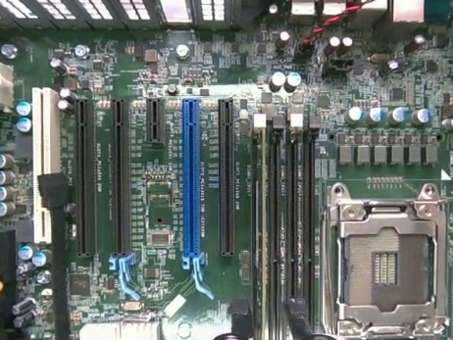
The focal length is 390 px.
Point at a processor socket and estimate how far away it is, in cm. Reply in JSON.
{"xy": [389, 253], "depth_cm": 23.1}
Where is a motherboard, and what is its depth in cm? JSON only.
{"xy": [258, 167], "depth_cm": 22.7}
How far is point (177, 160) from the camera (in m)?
0.227
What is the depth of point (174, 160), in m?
0.227
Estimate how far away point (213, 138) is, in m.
0.227
